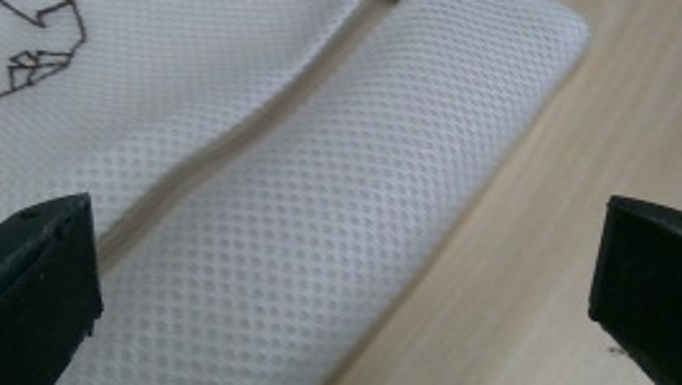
Seen from the camera, of the spot at (632, 378) and the spot at (635, 236) the further one is the spot at (632, 378).
Seen from the camera, the spot at (510, 328) lies at a depth of 166 mm.
The image puts the spot at (386, 368) at a depth of 154 mm.
Comparing the spot at (515, 163) and the spot at (358, 317), the more distant object is the spot at (515, 163).
The range from the camera to the spot at (308, 272) is 164 mm.
